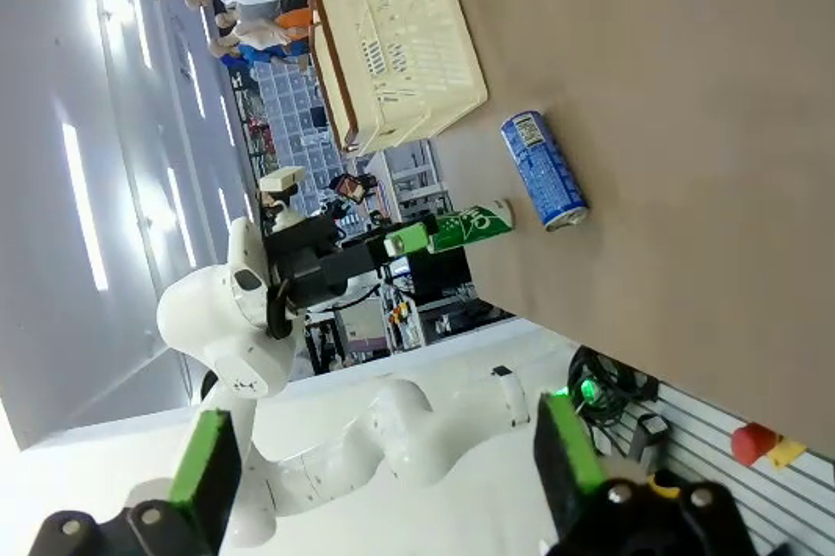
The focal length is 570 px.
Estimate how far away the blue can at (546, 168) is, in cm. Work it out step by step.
True size ≈ 4.9 cm
Opposite edges: (523, 179), (565, 160)
Size in pixels = sqrt((565 - 523)^2 + (179 - 160)^2) = 46 px
Depth = focal length * true size / size in pixels = 570 * 4.9 / 46 = 60.7 cm
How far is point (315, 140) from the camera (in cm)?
535.2
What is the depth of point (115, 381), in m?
3.15
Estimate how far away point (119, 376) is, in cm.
321.6
